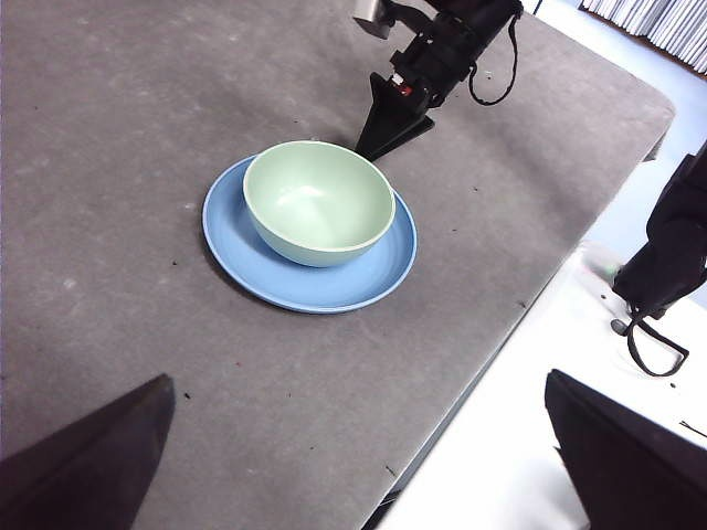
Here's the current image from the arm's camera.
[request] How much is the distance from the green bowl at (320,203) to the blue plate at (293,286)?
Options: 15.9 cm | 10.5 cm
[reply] 10.5 cm
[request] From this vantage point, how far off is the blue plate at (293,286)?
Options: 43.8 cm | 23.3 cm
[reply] 43.8 cm
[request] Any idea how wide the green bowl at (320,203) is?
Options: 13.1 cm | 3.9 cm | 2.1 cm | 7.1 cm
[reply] 13.1 cm
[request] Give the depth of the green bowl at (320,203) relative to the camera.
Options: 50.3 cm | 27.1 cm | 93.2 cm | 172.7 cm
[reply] 50.3 cm
